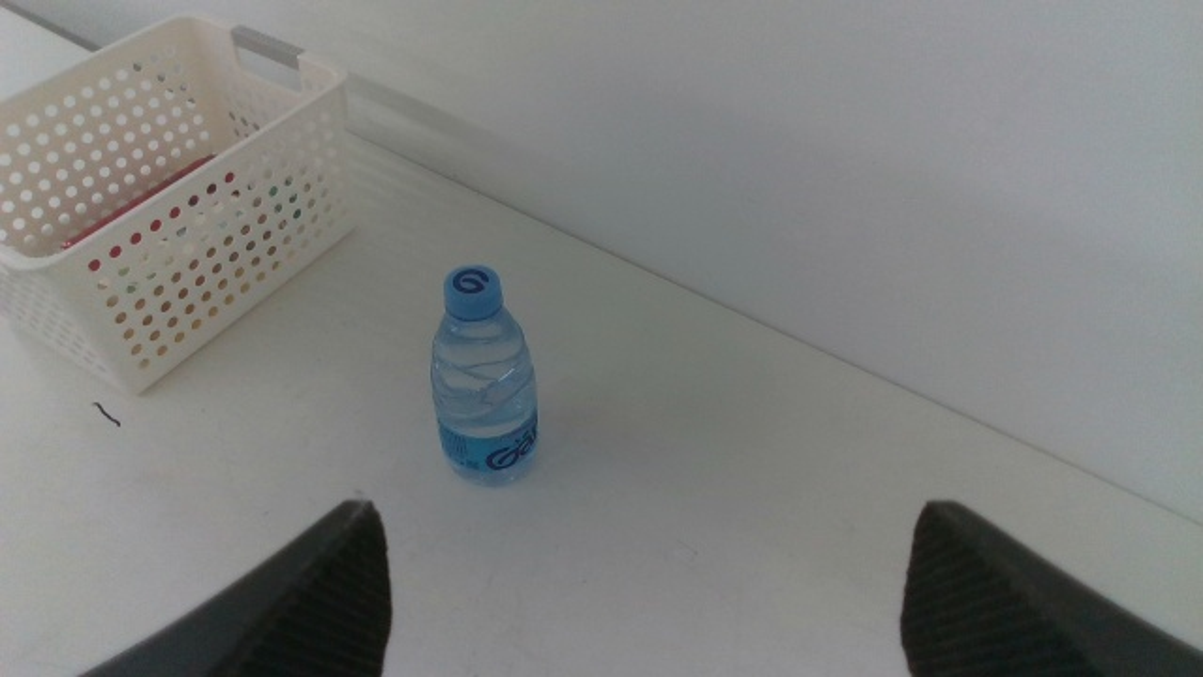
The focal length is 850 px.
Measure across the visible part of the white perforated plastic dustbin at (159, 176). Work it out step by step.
Physical span ≈ 21.7 cm
Edges: (75, 66), (255, 302)
Apparent span = √((255 - 75)² + (302 - 66)²) = 297 px
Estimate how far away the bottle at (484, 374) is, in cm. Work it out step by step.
Physical span ≈ 6.0 cm
Edges: (431, 378), (532, 372)
Apparent span = √((532 - 431)² + (378 - 372)²) = 101 px
Depth = focal length × physical span / apparent span = 850 × 6.0 / 101 = 50.5 cm
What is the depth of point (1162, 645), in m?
0.079
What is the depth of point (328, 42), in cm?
77.7
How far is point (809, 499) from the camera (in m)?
0.570
